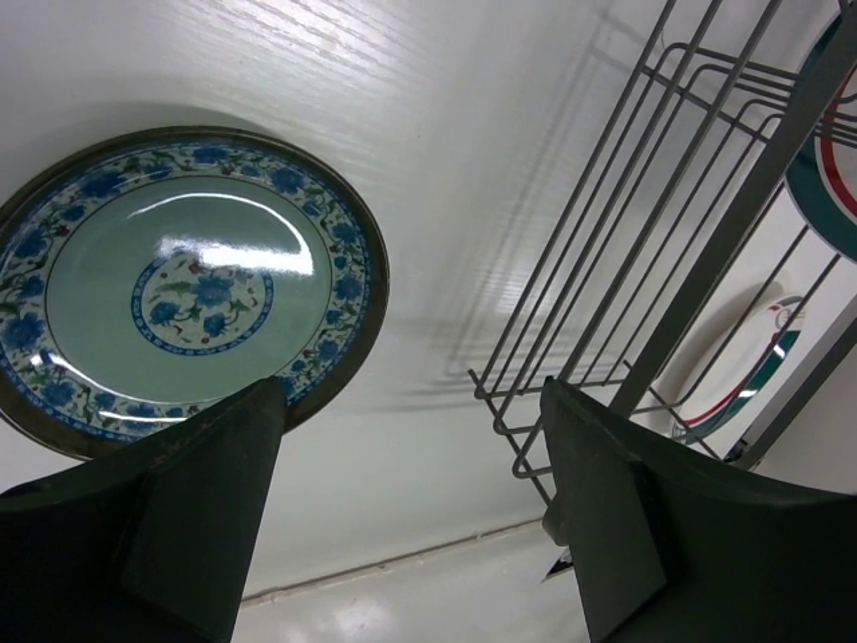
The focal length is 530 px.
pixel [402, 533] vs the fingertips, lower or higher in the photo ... lower
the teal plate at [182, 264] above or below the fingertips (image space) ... above
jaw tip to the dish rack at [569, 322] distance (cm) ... 23.7
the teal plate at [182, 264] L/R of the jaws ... left
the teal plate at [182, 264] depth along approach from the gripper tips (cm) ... 6.3
